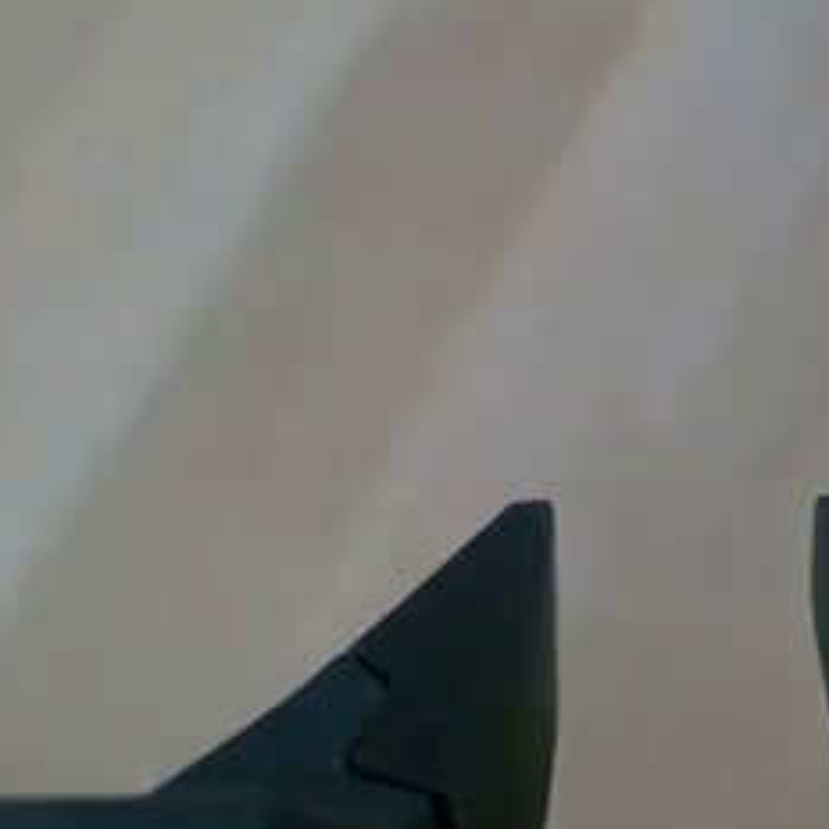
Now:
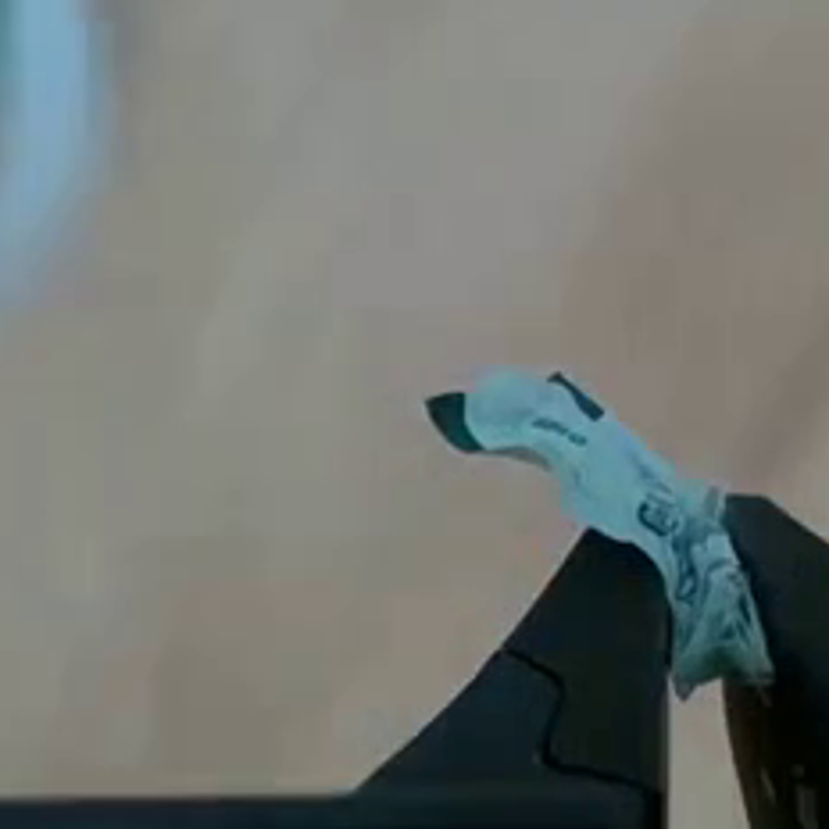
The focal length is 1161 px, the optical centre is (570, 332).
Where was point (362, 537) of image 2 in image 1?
out of view
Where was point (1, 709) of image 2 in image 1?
out of view
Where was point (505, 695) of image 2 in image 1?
on the gripper
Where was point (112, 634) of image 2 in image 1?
out of view
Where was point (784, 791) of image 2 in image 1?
on the gripper
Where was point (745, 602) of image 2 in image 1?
on the gripper
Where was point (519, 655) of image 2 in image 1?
on the gripper
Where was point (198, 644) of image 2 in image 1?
out of view
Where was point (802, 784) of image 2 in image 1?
on the gripper
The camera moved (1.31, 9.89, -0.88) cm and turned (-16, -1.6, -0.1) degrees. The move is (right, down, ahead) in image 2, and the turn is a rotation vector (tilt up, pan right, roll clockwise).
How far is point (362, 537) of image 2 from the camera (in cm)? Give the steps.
In image 1: out of view, so can't triangulate
Estimated depth ≈ 22.1 cm
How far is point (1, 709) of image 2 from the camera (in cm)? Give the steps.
In image 1: out of view, so can't triangulate
Estimated depth ≈ 22.3 cm
